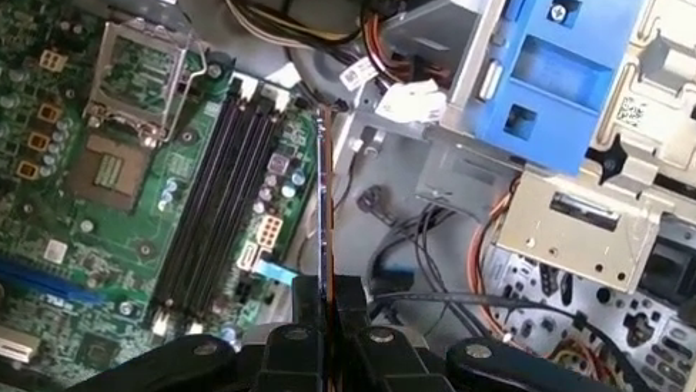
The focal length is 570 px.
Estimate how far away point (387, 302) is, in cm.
34.0
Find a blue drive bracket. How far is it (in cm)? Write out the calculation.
Position in the image: (571, 14)
Edges: (501, 26), (616, 72)
Size in pixels = sqrt((616 - 501)**2 + (72 - 26)**2) = 124 px
True size ~ 4.5 cm
Depth = focal length * true size / size in pixels = 570 * 4.5 / 124 = 20.7 cm
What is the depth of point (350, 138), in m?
0.359
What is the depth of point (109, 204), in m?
0.344
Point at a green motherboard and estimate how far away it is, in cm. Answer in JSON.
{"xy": [34, 190], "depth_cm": 34.3}
